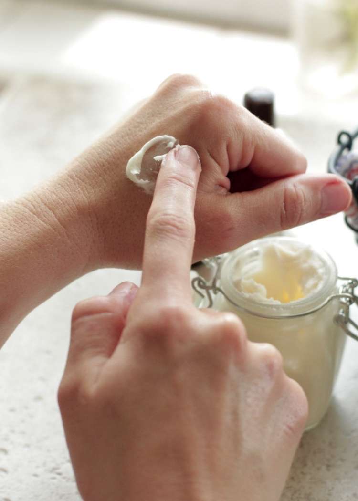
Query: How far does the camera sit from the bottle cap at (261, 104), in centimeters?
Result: 55
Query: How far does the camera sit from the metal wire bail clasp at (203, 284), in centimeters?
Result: 46
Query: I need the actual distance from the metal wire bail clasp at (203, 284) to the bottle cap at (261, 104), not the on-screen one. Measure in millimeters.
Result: 141
